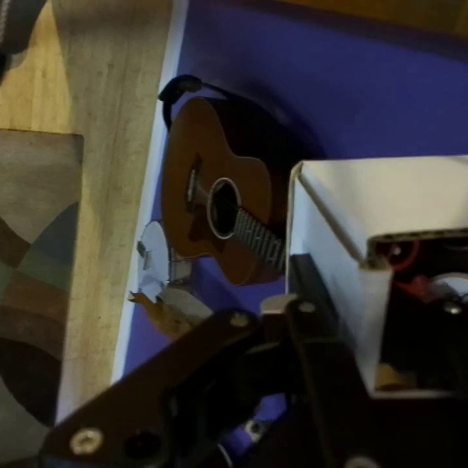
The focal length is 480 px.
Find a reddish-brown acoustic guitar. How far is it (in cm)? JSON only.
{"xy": [233, 153], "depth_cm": 88.2}
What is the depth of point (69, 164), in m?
1.581
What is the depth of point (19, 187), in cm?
154.5
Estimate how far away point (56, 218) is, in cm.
164.7
